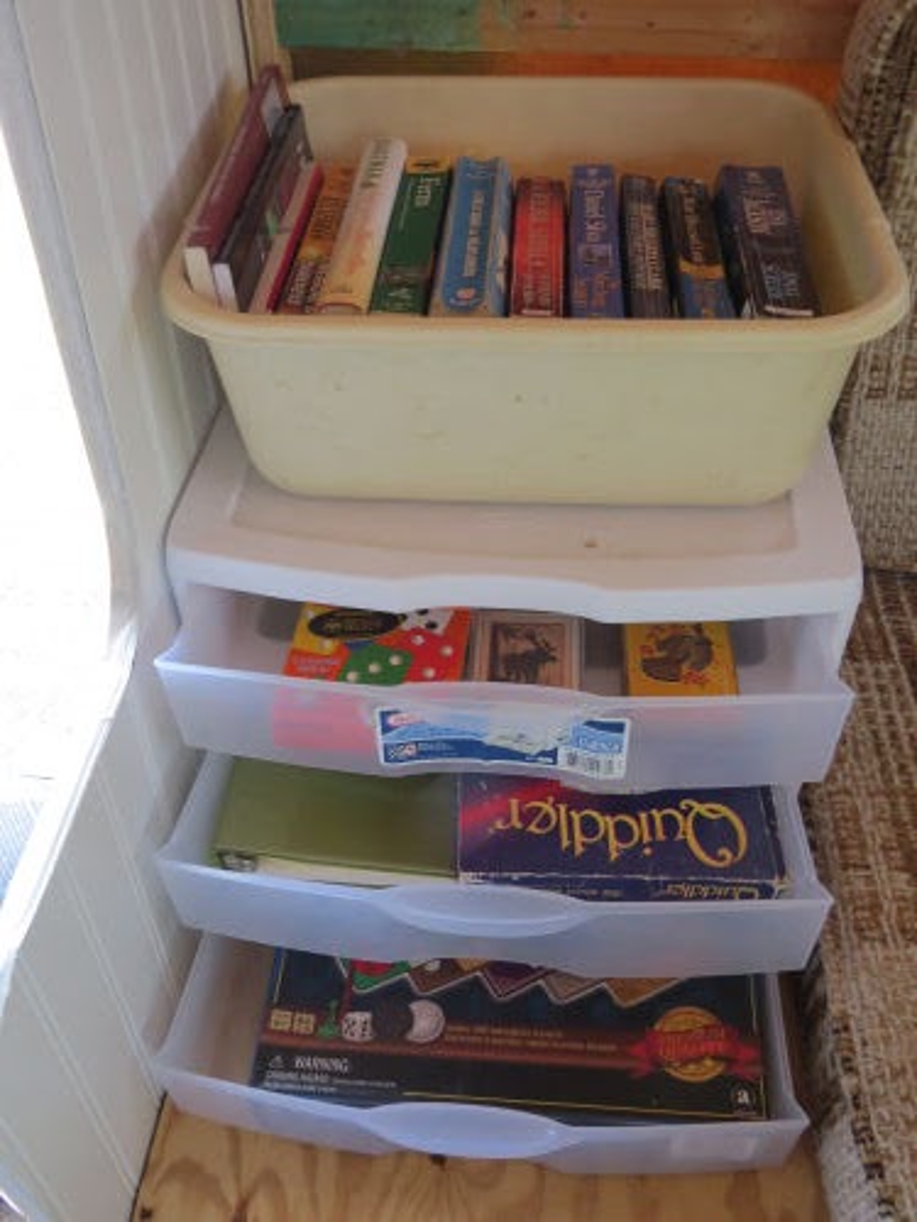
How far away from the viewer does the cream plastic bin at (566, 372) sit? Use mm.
It's about 852 mm away.
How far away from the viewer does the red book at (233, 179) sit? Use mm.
It's about 910 mm away.
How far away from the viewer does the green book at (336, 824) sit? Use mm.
It's about 1014 mm away.
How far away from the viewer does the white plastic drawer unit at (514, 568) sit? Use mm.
It's about 901 mm away.
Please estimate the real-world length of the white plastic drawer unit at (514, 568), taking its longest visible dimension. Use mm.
around 341 mm
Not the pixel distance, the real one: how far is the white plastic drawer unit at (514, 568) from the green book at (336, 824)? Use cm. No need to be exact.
About 21 cm, straight-line.
